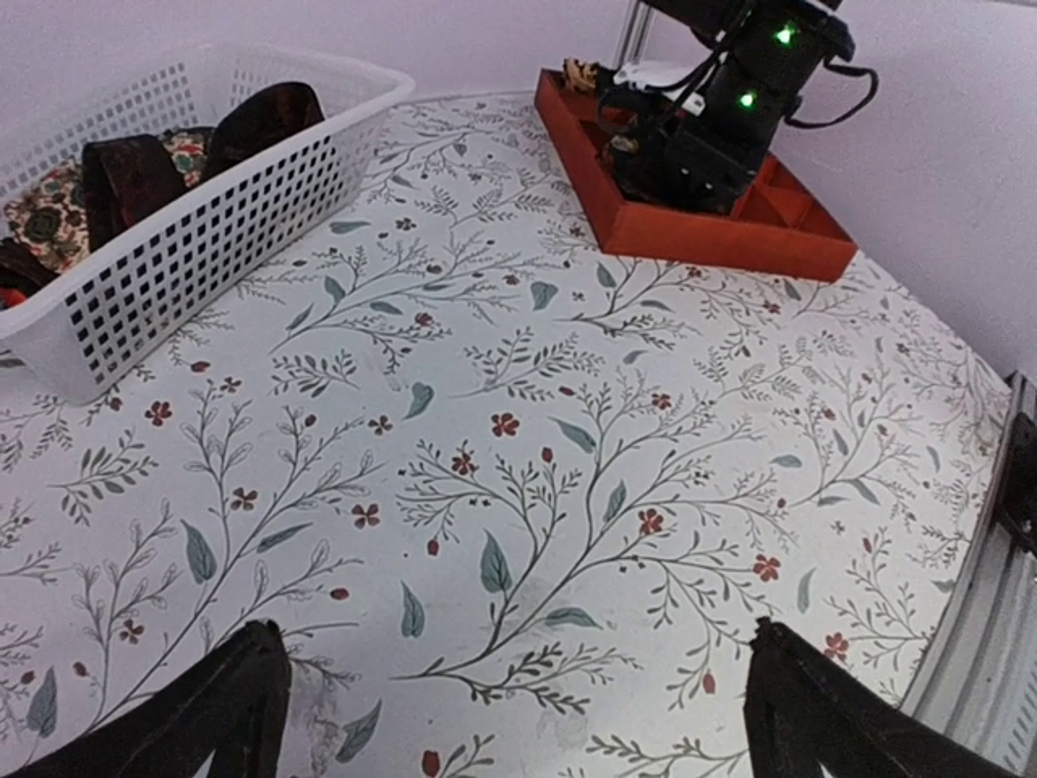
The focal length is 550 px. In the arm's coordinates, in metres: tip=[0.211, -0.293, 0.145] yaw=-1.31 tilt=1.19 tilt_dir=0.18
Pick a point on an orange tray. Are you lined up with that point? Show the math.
Orange tray: at (780, 230)
Going straight down, the gripper lands at: (444, 731)
Error right in the image ≈ 0.252 m
Error up in the image ≈ 0.364 m
Image right, in the arm's axes = (cos(yaw), sin(yaw)) = (cos(-1.31), sin(-1.31)) = (0.258, -0.966)
Image up, in the arm's axes = (-sin(yaw), cos(yaw)) = (0.966, 0.258)
Move = error right · image right + error up · image up = 0.252 · (0.258, -0.966) + 0.364 · (0.966, 0.258) = (0.417, -0.150) m
Goal = tip + move = (0.211, -0.293) + (0.417, -0.150) = (0.628, -0.443) m
Length of the move = √(0.417² + (-0.150)²) = 0.443 m
Lined up (within 0.02 m)? 0.443 ≥ 0.02, so no
